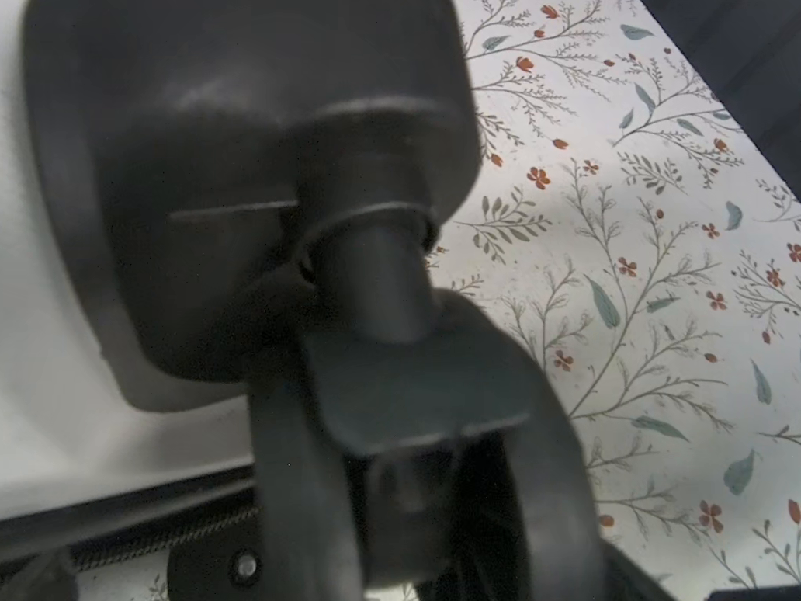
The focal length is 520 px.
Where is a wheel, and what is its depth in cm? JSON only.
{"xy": [307, 523], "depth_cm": 6.4}
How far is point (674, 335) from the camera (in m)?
0.325
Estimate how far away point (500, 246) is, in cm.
33.0
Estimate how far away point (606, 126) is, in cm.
39.8
